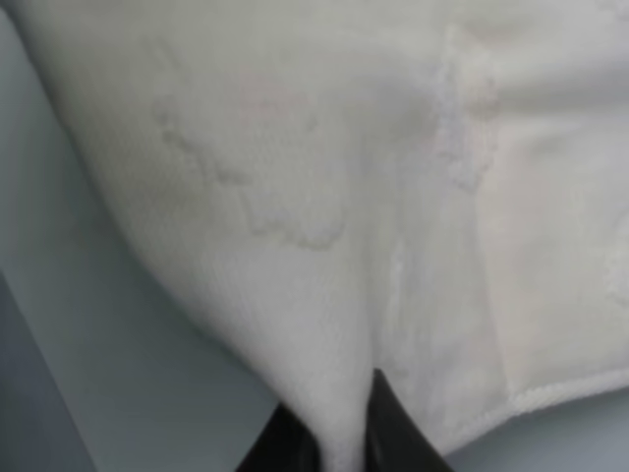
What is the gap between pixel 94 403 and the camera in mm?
211

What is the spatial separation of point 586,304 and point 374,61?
99 mm

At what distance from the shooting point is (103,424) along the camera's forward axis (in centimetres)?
21.2

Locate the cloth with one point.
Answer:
(296, 177)

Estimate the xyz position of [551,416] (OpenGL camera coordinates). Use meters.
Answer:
(0.074, -0.056, -0.189)

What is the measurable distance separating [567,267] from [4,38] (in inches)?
7.35

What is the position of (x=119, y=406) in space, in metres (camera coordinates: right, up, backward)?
(-0.069, -0.058, -0.210)

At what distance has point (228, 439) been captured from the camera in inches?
8.13

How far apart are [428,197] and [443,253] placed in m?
0.018

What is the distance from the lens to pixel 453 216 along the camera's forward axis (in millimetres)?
185

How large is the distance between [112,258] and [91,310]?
0.020m

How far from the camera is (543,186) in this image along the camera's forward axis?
0.186 m

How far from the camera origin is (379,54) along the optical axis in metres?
0.178

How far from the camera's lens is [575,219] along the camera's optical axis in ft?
0.613

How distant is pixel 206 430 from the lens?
8.16 inches
